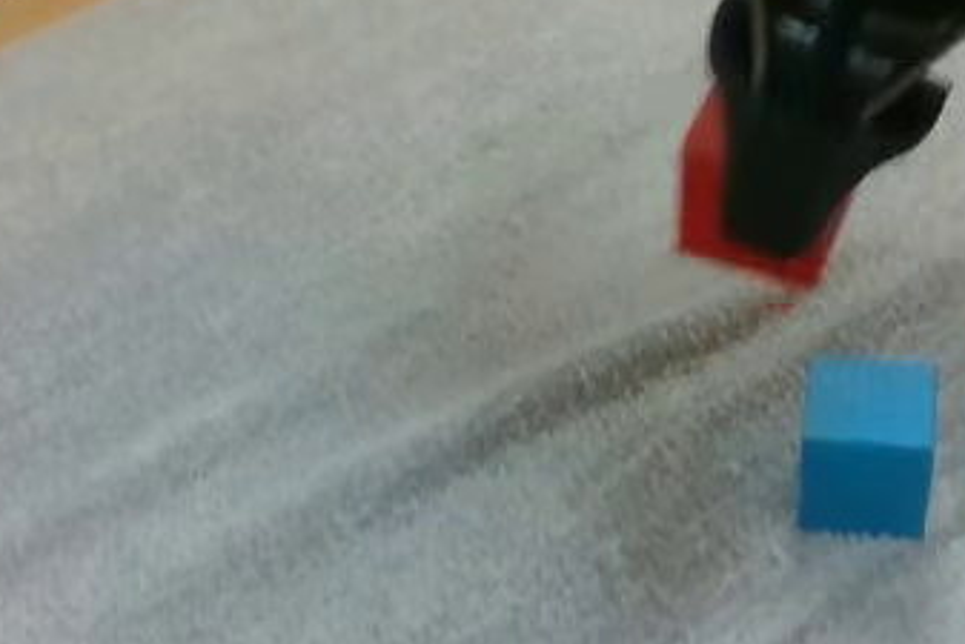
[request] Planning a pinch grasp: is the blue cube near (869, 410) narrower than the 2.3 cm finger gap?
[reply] No
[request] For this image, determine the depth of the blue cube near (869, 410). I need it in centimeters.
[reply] 52 cm
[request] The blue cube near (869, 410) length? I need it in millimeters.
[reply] 55 mm
